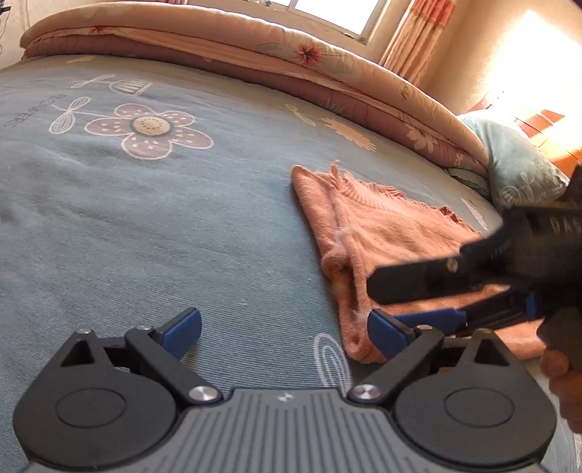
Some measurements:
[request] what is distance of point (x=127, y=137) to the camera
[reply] ~27.5 centimetres.
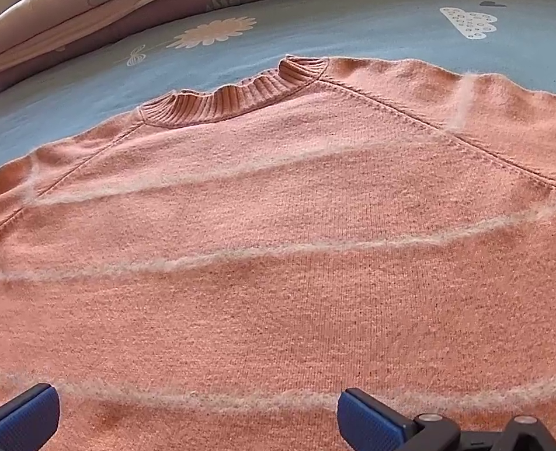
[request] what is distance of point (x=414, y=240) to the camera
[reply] ~22.0 centimetres.
